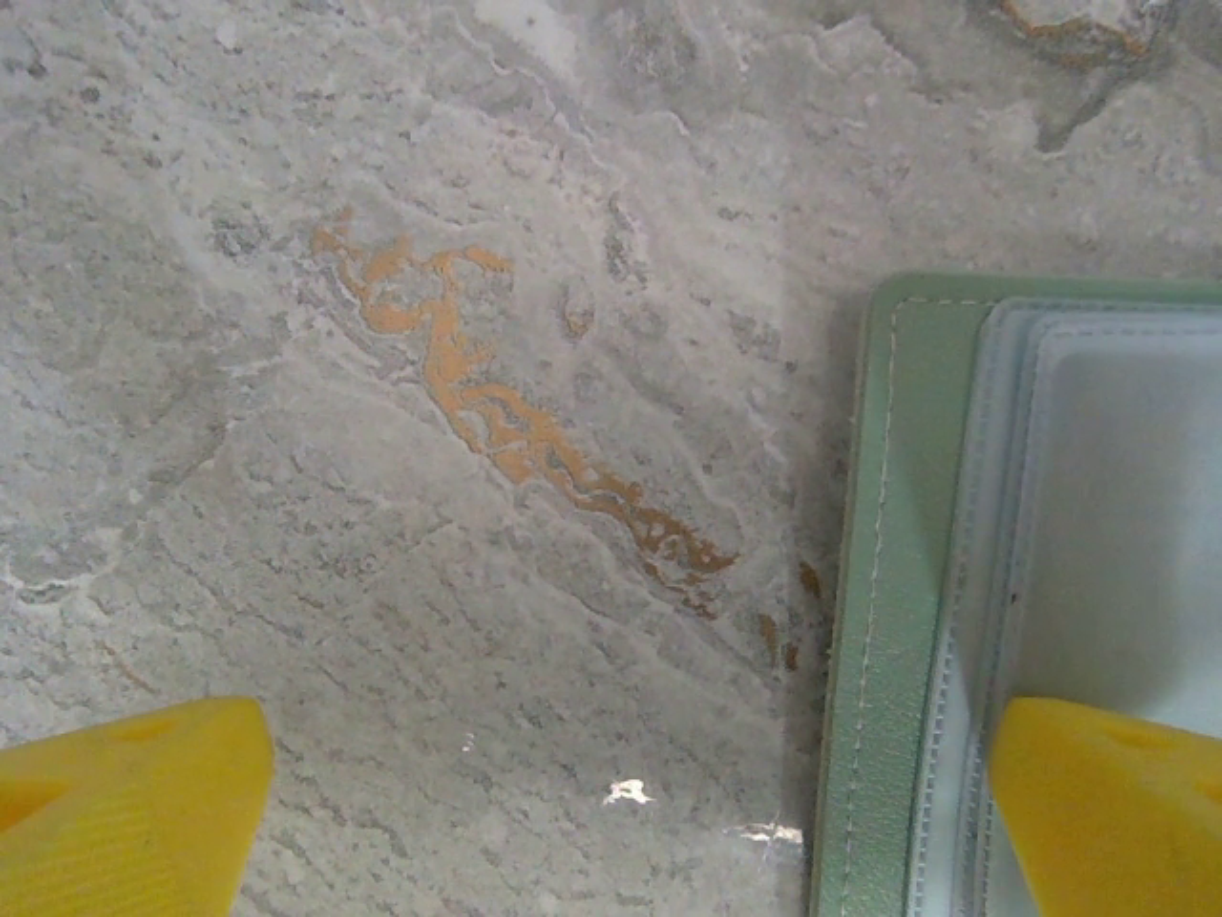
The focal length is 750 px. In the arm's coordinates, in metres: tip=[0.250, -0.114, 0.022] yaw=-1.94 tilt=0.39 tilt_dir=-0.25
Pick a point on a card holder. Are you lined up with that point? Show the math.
Card holder: at (883, 574)
Where the gripper would land: (634, 709)
Offset right in the picture ~ 0.032 m
Offset up in the picture ~ 0.021 m
Picture right, in the arm's axes = (cos(yaw), sin(yaw)) = (cos(-1.94), sin(-1.94)) = (-0.361, -0.933)
Picture up, in the arm's axes = (-sin(yaw), cos(yaw)) = (0.933, -0.361)
Move = offset right * picture right + offset up * picture up = 0.032 * (-0.361, -0.933) + 0.021 * (0.933, -0.361) = (0.008, -0.037) m
New position = tip + move = (0.250, -0.114) + (0.008, -0.037) = (0.258, -0.151) m
Length of the move = sqrt(0.008**2 + (-0.037)**2) = 0.038 m
Lined up (within 0.02 m)? 0.038 >= 0.02, so no
